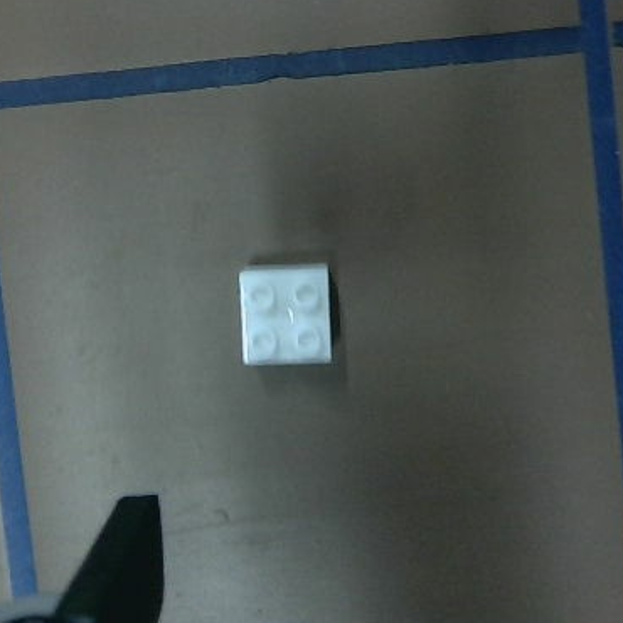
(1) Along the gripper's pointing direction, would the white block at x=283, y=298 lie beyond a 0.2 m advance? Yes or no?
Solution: no
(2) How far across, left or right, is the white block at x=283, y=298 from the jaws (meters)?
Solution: left 0.035 m
